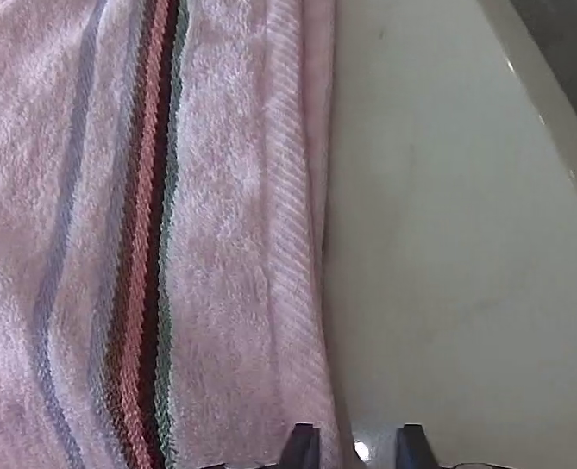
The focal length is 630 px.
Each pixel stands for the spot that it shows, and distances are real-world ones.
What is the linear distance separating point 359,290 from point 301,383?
35 millimetres

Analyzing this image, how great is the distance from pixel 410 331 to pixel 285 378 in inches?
1.58

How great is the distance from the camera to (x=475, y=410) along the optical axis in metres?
0.177

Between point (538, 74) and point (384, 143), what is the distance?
6.4 centimetres

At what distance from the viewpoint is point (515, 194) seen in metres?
0.202

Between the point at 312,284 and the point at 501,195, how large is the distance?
0.223ft

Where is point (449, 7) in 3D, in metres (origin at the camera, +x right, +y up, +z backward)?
(0.062, 0.091, -0.241)

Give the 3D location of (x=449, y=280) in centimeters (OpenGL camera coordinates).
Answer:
(5.0, -1.4, -19.6)

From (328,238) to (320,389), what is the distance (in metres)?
0.051

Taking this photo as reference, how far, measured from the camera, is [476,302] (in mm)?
191

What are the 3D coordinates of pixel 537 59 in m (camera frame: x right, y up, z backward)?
(0.091, 0.067, -0.222)

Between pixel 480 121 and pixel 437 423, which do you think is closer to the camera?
pixel 437 423

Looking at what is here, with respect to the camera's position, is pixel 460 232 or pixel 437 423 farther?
pixel 460 232

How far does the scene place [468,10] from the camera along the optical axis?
0.238 meters

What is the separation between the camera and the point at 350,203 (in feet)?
0.706

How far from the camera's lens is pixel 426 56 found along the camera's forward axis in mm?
233

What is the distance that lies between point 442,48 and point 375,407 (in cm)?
13.4

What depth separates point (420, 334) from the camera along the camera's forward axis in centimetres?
19.1

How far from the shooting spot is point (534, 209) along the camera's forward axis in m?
0.198

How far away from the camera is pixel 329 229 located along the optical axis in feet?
0.699
